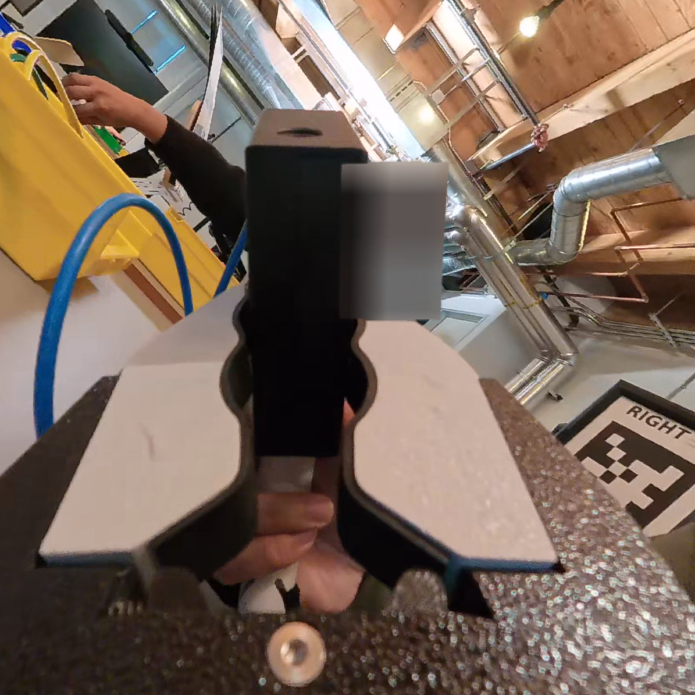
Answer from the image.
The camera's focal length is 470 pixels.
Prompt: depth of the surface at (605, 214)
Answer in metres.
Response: 4.115

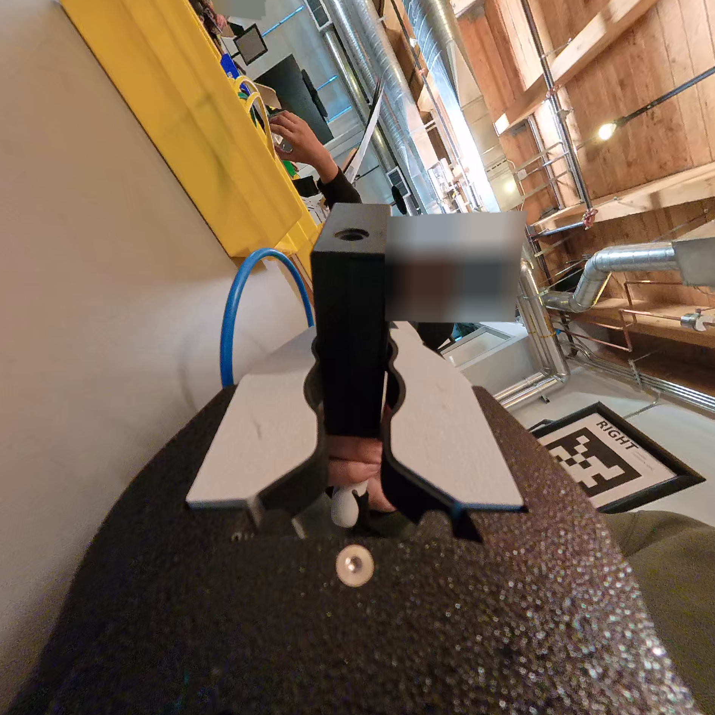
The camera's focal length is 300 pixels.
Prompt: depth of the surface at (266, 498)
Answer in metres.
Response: 0.063

